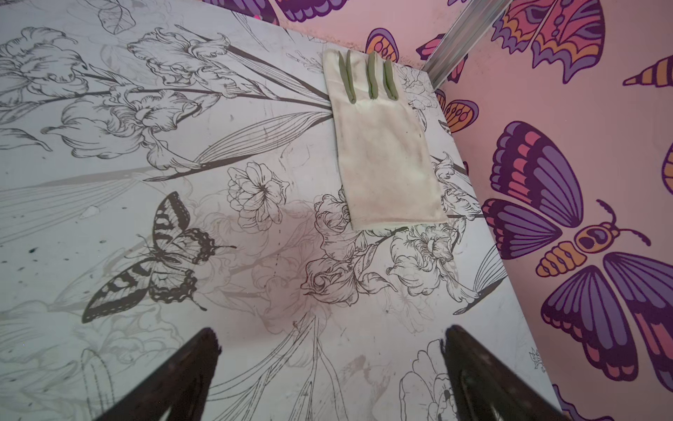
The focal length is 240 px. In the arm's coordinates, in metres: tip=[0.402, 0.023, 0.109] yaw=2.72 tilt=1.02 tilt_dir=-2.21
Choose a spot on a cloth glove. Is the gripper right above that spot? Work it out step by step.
Cloth glove: at (391, 185)
Spot straight below the gripper: (287, 346)
Error right in the image ≈ 0.105 m
Error up in the image ≈ 0.155 m
Image right, in the arm's axes = (cos(yaw), sin(yaw)) = (cos(2.72), sin(2.72)) = (-0.912, 0.409)
Image up, in the arm's axes = (-sin(yaw), cos(yaw)) = (-0.409, -0.912)
Move = error right * image right + error up * image up = 0.105 * (-0.912, 0.409) + 0.155 * (-0.409, -0.912) = (-0.159, -0.098) m
Target = tip + move = (0.402, 0.023) + (-0.159, -0.098) = (0.243, -0.075) m
Distance to move = sqrt((-0.159)^2 + (-0.098)^2) = 0.187 m
Lined up (within 0.02 m)? 0.187 >= 0.02, so no
